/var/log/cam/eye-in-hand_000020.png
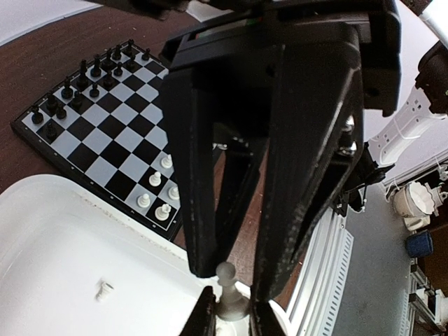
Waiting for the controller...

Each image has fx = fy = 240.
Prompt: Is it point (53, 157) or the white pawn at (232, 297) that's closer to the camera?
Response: the white pawn at (232, 297)

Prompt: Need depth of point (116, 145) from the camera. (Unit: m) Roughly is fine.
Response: 0.29 metres

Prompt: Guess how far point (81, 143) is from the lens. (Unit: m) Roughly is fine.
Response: 0.27 metres

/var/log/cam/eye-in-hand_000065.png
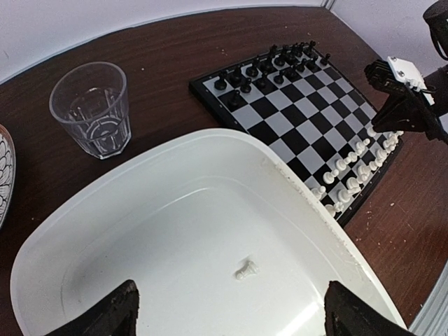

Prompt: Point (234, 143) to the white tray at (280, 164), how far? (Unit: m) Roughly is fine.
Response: 0.05 metres

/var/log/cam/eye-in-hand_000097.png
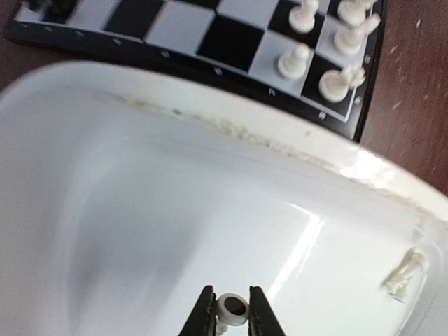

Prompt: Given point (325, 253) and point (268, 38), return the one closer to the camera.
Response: point (268, 38)

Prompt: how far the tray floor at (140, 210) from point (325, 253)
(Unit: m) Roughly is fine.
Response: 0.12 metres

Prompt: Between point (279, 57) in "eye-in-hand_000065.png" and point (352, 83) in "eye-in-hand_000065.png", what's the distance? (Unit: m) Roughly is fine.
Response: 0.16 metres

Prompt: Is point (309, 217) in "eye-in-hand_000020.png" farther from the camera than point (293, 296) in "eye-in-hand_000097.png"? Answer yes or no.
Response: no

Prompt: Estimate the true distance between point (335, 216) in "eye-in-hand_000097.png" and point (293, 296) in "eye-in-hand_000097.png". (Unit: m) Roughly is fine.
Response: 0.06 metres

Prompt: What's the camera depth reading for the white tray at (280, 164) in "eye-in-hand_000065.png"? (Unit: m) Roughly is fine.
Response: 0.21 metres

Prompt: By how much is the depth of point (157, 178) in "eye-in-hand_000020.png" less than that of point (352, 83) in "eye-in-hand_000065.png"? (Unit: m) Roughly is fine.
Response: 0.11 metres

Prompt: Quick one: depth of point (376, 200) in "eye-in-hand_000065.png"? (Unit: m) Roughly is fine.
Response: 0.31 metres

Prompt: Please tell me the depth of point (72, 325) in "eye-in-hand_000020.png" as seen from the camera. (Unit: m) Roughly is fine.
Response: 0.18 metres

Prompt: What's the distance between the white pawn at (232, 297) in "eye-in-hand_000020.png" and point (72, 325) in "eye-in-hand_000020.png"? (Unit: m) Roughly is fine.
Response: 0.23 metres

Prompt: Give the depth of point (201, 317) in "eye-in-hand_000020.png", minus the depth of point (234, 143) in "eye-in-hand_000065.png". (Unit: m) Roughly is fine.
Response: -0.15 metres

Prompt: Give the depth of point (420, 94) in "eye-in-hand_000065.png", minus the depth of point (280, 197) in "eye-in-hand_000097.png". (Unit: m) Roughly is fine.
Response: 0.08 metres

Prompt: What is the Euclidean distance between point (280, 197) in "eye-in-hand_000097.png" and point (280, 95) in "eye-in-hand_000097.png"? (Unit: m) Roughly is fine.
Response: 0.06 metres

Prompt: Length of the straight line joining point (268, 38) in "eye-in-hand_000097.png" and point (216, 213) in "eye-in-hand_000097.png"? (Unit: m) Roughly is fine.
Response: 0.11 metres

